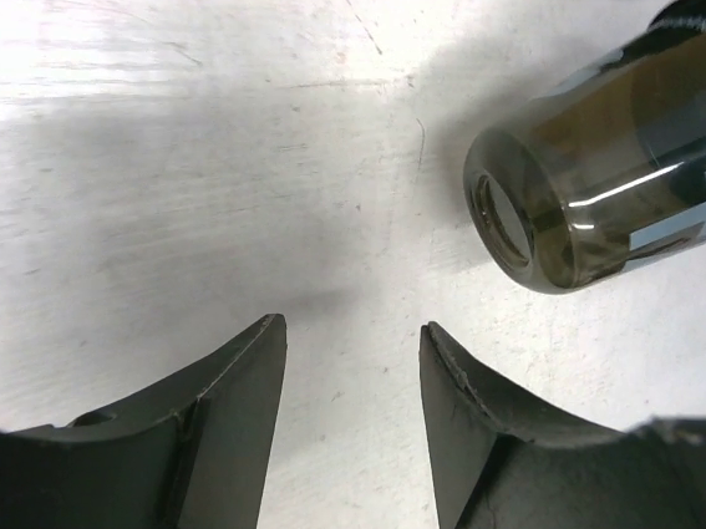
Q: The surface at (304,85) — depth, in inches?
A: It's about 6.8 inches away.
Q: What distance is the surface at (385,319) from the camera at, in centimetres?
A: 21.1 centimetres, roughly.
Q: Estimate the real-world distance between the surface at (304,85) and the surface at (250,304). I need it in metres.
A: 0.080 metres
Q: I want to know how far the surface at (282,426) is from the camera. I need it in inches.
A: The depth is 7.8 inches.
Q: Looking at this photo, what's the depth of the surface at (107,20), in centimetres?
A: I'd say 14.1 centimetres.
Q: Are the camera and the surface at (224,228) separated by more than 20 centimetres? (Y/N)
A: N
